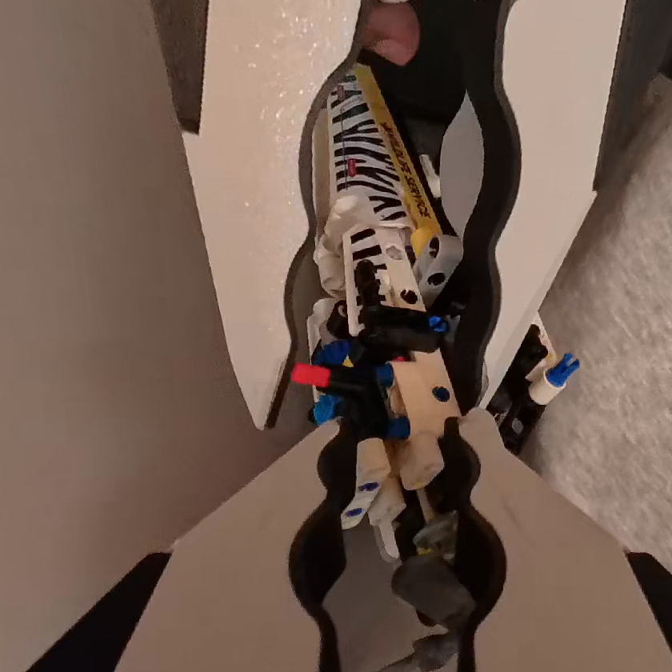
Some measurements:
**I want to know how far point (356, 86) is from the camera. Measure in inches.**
9.4 inches

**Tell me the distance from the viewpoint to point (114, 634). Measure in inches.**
3.1 inches

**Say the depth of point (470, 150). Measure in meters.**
0.172 meters

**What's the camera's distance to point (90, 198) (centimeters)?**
22.3 centimeters

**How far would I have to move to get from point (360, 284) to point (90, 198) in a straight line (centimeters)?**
9.4 centimeters

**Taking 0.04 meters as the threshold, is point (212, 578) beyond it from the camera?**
yep

